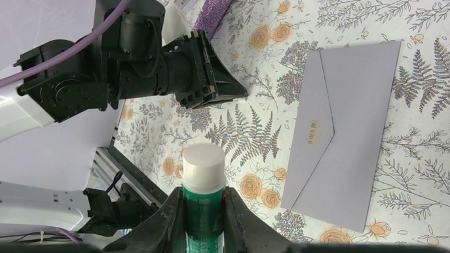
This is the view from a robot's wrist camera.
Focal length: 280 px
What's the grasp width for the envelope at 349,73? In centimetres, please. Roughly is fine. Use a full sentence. Width-wise, the envelope at 349,73 comes in at 11 centimetres.
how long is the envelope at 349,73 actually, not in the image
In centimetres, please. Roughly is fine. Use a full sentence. Measured along its longest side, the envelope at 349,73 is about 22 centimetres.
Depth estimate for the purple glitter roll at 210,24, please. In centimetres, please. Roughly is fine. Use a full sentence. From the lens, the purple glitter roll at 210,24 is about 51 centimetres away.
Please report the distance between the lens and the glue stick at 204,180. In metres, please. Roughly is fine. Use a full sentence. Measured from the camera, the glue stick at 204,180 is 0.11 metres away.
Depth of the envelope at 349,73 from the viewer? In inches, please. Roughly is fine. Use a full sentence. Relative to the camera, the envelope at 349,73 sits at a depth of 14 inches.
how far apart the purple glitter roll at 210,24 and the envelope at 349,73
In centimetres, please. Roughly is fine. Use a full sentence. In the real scene, the purple glitter roll at 210,24 and the envelope at 349,73 are separated by 27 centimetres, point to point.
